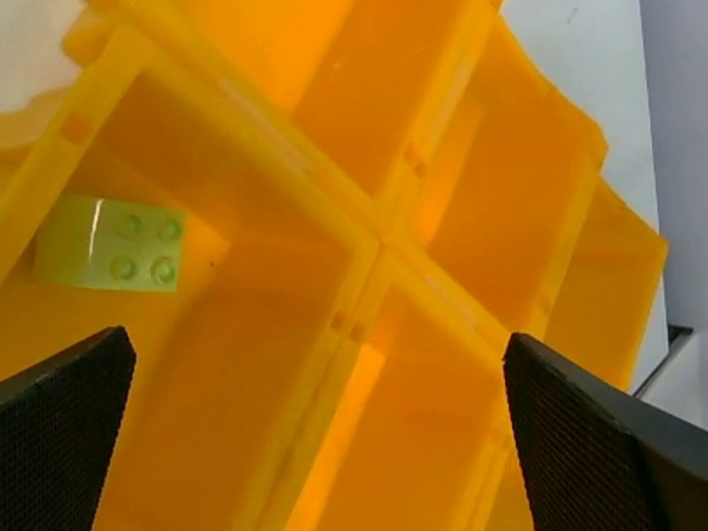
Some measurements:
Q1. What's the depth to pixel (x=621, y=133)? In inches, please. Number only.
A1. 22.4

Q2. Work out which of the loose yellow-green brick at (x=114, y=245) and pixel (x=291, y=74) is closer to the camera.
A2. loose yellow-green brick at (x=114, y=245)

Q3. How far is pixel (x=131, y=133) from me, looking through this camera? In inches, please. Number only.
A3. 8.8

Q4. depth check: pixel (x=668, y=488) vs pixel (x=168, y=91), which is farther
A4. pixel (x=168, y=91)

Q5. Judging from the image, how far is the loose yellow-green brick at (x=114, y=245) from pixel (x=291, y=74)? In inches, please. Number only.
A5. 4.9

